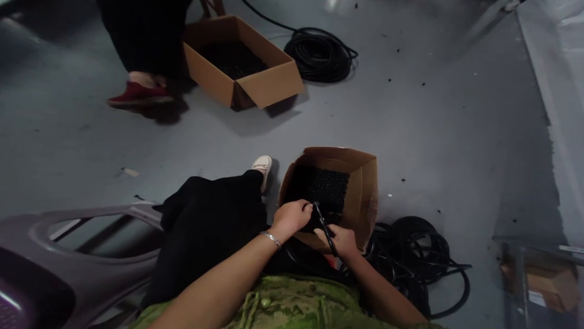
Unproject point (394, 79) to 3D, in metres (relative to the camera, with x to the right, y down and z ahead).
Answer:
(0.763, -0.827, 1.220)

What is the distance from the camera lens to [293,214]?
1.110 feet

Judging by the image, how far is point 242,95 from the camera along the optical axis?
2.908 feet

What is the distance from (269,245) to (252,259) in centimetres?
3.4

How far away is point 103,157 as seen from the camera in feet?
2.847

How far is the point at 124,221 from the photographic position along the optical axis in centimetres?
74.7

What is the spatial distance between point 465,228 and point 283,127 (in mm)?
1400

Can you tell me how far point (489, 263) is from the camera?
84.2 centimetres

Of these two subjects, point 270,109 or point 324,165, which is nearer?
point 324,165

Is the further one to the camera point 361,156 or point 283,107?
point 283,107

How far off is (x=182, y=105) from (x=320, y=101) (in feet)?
2.409

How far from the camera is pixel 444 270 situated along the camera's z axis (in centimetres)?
70.4

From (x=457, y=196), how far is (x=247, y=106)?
1.489 m

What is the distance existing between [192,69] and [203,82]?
2.75 inches

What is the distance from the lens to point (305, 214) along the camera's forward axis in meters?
0.350

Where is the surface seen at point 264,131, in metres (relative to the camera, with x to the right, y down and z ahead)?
(-0.135, -0.224, 0.939)

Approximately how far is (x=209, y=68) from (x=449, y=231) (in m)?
1.698

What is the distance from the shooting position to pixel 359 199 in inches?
24.86

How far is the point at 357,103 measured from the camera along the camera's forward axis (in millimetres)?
1134

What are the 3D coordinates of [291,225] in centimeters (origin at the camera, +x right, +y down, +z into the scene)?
(0.0, 15.3, 31.6)

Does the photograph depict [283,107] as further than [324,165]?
Yes

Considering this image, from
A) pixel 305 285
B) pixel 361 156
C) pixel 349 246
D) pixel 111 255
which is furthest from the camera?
pixel 111 255

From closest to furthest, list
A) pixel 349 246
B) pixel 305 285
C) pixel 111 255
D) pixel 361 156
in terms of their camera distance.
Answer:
pixel 305 285, pixel 349 246, pixel 361 156, pixel 111 255
